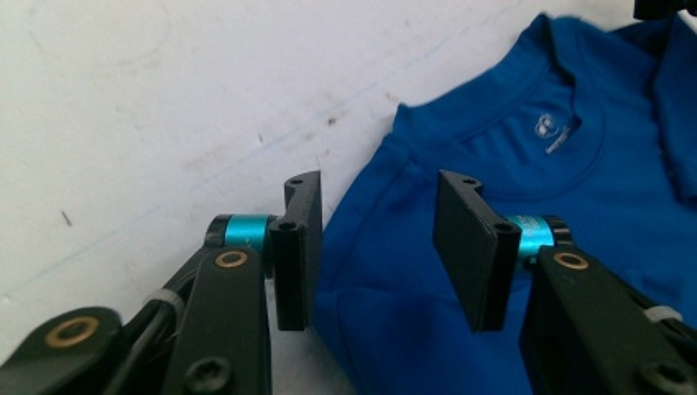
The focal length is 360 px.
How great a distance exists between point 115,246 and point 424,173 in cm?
10.5

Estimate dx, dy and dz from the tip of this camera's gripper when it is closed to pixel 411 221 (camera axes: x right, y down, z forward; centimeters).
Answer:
(1.3, 0.1, 1.7)

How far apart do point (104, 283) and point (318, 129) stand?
89 mm

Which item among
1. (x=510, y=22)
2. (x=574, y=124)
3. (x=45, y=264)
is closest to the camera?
(x=45, y=264)

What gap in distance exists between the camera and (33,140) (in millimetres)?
117

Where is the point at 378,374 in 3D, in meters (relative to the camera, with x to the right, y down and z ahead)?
(0.008, 0.049, 0.099)

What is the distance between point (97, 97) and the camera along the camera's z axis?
129 mm

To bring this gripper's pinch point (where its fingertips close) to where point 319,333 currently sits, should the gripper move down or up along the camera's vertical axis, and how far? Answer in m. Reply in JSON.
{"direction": "down", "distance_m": 0.032}

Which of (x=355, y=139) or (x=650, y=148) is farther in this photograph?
(x=650, y=148)

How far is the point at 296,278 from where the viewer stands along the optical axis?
7.5cm

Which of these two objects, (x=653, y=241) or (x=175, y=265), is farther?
(x=653, y=241)

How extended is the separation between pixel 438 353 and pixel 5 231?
0.131m

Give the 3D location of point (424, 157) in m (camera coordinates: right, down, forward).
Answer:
(0.029, -0.015, 0.135)

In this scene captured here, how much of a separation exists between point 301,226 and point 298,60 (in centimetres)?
11.0

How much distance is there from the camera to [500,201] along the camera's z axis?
0.142 m

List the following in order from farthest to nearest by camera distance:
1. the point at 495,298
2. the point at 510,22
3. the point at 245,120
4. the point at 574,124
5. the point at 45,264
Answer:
the point at 510,22, the point at 574,124, the point at 245,120, the point at 45,264, the point at 495,298

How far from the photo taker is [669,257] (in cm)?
15.0

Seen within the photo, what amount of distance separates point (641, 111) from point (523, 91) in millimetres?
75

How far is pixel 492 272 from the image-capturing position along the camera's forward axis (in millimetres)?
73

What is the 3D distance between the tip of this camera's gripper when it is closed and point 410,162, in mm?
30

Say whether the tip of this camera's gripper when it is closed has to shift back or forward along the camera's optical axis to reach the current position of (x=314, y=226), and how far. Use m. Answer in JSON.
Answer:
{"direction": "back", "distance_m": 0.029}

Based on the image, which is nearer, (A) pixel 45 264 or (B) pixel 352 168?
(A) pixel 45 264

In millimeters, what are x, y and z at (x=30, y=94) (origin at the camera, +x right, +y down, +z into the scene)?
(-111, -36, 124)

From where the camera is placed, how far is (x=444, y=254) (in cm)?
9.8

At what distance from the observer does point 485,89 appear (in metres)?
0.171

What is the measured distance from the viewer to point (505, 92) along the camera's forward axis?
0.174 meters
